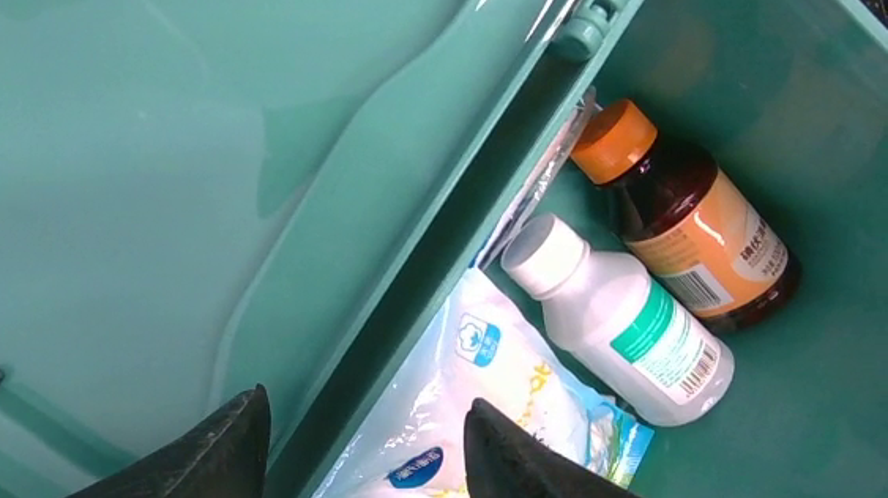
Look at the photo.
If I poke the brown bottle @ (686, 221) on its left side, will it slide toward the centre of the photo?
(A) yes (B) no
(B)
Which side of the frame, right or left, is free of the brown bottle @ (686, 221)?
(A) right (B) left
(B)
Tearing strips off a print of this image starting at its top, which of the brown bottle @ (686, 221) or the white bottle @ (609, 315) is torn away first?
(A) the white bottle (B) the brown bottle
(B)
